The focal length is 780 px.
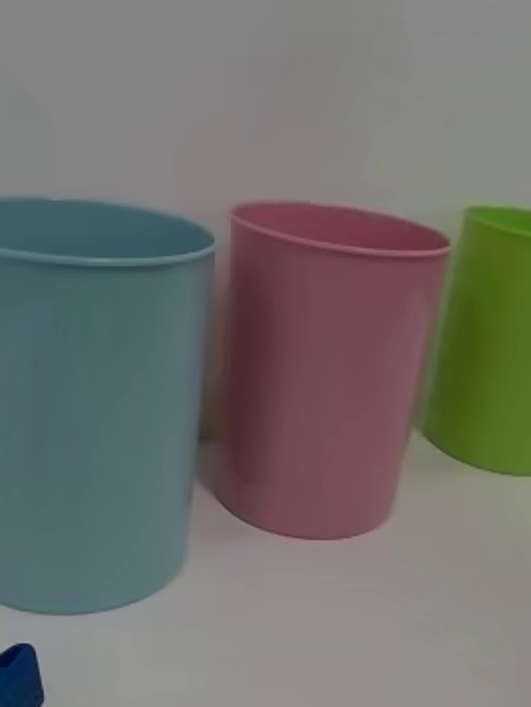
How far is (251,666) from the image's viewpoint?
44.0 centimetres

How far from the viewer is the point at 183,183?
604 mm

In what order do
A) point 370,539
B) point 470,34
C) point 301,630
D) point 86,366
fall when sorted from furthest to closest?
point 470,34 > point 370,539 > point 301,630 > point 86,366

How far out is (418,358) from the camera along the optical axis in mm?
549

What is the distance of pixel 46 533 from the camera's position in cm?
44.9

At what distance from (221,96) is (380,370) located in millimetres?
235

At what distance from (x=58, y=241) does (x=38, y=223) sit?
0.053 ft

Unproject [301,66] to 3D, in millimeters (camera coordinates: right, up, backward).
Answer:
(28, 216, -617)

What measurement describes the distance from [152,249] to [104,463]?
0.526ft

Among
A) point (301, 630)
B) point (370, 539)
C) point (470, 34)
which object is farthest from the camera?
point (470, 34)

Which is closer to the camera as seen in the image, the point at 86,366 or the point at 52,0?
the point at 86,366

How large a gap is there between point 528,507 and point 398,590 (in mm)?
191

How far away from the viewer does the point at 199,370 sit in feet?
1.550

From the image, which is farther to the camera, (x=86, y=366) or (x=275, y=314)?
(x=275, y=314)

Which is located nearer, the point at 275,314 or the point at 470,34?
the point at 275,314

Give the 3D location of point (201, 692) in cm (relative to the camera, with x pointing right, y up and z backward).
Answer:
(-3.6, -18.6, -41.7)

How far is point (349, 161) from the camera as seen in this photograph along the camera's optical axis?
667 millimetres

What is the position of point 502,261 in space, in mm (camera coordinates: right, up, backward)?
(195, 76, -639)

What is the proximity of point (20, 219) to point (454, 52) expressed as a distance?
0.393 meters

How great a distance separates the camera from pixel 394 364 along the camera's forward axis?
0.531 m

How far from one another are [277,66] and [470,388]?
31.0 cm

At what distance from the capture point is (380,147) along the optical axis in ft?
2.223

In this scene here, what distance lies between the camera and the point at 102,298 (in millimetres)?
400
